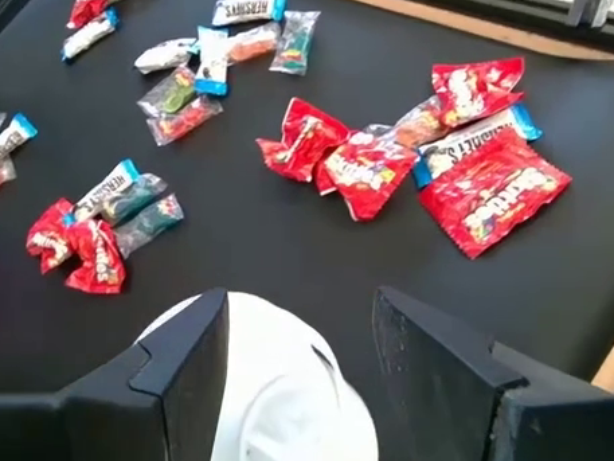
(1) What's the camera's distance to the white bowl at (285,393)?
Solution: 32.3 cm
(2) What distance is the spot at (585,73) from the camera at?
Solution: 34.9 cm
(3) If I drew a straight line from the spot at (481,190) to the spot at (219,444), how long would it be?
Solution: 27.1 cm
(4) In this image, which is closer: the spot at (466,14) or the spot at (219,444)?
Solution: The spot at (219,444)
